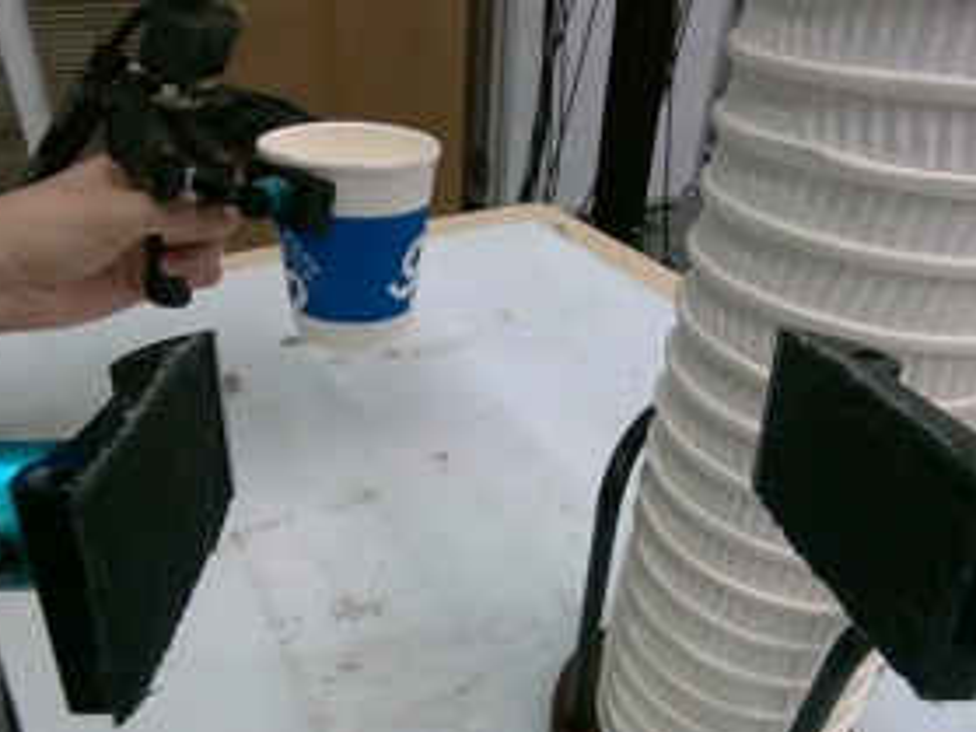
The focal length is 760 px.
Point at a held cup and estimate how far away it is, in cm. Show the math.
Position in the image: (362, 236)
Endpoints: (335, 348), (349, 125)
Apparent size = sqrt((349 - 335)**2 + (348 - 125)**2) = 223 px
True size ~ 10.6 cm
Depth = focal length * true size / apparent size = 760 * 10.6 / 223 = 36.1 cm
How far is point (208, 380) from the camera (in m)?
0.101
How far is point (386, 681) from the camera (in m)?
0.300
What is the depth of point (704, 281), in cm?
17.4
